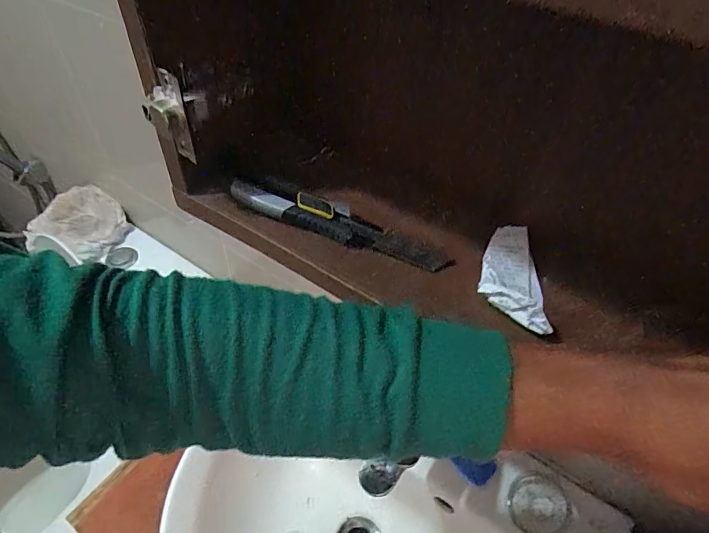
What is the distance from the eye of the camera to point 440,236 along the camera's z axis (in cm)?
34.3

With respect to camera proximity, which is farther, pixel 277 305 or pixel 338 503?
pixel 338 503

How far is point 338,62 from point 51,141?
0.878 metres

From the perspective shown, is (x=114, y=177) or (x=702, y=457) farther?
(x=114, y=177)

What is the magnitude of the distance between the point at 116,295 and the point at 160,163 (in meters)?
0.719

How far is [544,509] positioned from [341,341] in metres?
0.427

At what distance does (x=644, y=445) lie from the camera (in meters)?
0.204

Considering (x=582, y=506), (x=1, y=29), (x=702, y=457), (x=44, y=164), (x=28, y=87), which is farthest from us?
(x=44, y=164)

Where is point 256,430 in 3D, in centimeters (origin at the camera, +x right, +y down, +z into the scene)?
(-4.8, 8.0, 21.8)

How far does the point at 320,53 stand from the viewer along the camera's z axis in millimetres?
282

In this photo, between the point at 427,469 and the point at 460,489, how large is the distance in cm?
4.3

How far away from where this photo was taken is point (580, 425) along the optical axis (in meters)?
0.208

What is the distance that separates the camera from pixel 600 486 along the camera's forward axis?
0.519 m

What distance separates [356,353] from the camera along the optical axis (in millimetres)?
222

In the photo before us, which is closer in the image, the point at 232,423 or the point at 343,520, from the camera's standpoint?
the point at 232,423

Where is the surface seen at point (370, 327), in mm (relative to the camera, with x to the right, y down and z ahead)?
(8, 31, 234)

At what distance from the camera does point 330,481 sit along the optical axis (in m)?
0.629

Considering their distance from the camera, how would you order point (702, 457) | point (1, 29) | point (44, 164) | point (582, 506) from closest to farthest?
1. point (702, 457)
2. point (582, 506)
3. point (1, 29)
4. point (44, 164)

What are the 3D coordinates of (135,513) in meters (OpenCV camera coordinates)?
(-0.277, 0.311, 0.560)

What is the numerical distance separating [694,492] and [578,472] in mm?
366

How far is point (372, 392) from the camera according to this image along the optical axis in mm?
213

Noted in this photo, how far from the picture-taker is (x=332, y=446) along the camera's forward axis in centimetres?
22.6
